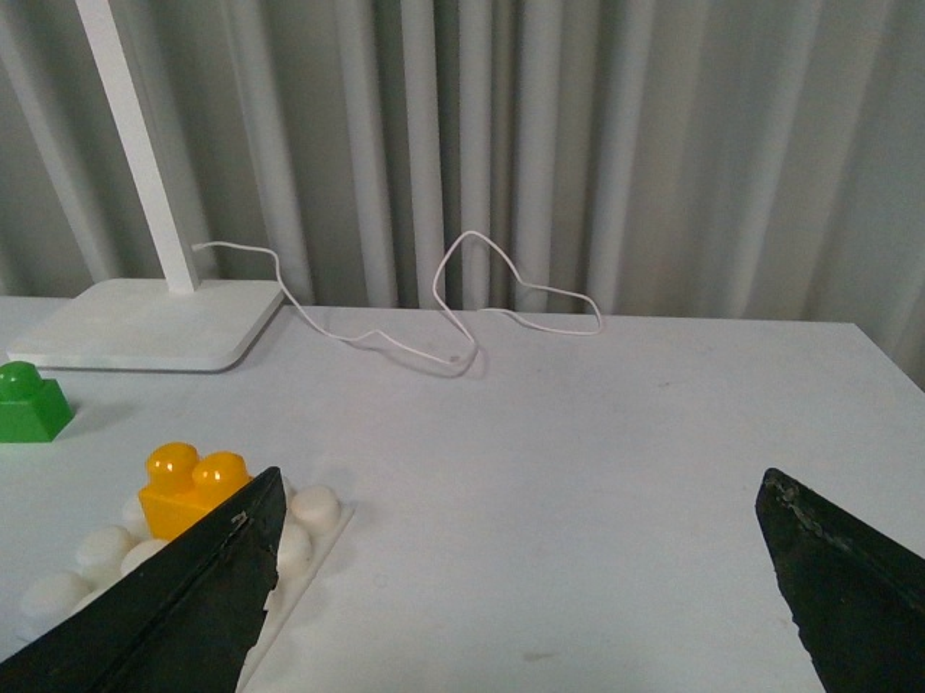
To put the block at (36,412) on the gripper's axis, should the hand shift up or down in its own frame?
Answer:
Down.
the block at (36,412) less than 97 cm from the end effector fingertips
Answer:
Yep.
